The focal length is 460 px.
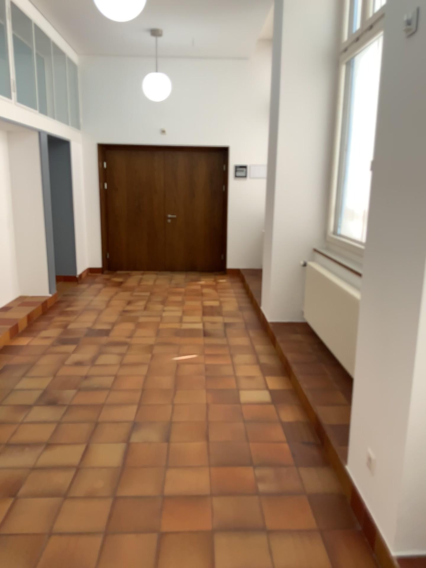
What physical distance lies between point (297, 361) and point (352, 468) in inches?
65.1

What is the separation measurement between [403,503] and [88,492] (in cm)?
151

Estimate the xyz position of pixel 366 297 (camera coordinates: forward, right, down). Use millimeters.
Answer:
(2041, 678, 86)

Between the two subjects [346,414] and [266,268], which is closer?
[346,414]

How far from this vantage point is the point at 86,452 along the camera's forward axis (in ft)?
8.96

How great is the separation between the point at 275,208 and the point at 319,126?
94cm

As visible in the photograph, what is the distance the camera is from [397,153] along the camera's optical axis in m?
1.88

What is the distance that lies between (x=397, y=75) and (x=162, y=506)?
2222 millimetres

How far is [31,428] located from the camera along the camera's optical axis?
299cm

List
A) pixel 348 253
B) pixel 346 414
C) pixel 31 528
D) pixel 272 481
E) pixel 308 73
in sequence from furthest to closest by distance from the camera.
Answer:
pixel 308 73
pixel 348 253
pixel 346 414
pixel 272 481
pixel 31 528

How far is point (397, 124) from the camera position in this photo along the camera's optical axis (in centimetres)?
186

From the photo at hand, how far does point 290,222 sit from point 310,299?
872 mm

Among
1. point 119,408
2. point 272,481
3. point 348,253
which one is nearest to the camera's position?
point 272,481

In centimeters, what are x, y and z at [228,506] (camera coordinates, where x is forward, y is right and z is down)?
(231, 8, 114)

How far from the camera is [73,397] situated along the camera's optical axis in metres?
3.43

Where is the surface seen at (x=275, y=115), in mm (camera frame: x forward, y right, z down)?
(4672, 635, -1638)

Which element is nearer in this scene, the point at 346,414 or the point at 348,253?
the point at 346,414

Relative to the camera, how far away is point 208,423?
10.2ft

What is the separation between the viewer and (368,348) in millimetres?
2068

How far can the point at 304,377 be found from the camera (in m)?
3.63

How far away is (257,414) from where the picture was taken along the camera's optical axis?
324cm

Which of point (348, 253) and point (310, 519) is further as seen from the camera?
point (348, 253)

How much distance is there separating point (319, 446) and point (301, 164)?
294cm
